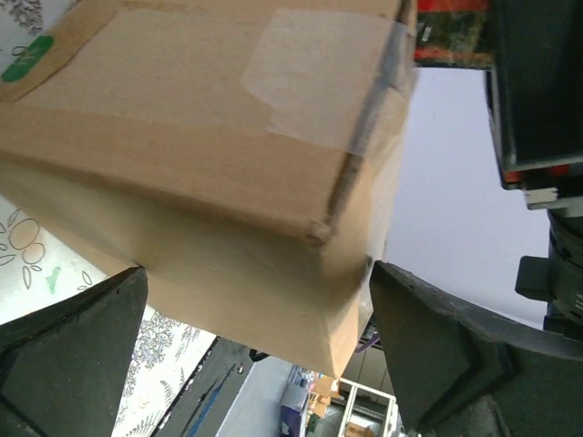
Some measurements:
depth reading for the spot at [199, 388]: 34 cm
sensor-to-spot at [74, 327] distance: 9 cm
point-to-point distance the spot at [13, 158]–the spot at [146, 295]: 7 cm
